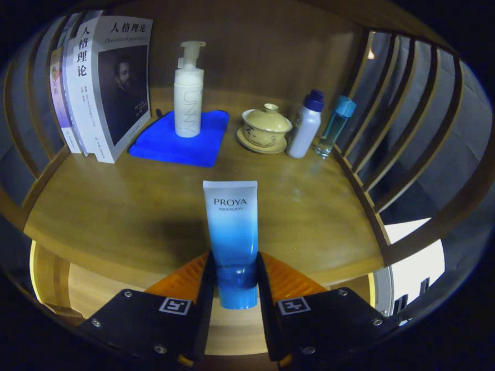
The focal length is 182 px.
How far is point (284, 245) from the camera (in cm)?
18.4
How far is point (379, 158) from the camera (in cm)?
23.5
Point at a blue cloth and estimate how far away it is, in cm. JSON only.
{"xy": [200, 143], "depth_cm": 26.5}
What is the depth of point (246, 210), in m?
0.118
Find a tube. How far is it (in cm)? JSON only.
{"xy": [232, 232], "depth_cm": 11.8}
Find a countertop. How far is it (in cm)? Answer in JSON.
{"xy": [113, 215], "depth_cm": 17.5}
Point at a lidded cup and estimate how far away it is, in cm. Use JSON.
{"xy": [265, 128], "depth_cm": 25.2}
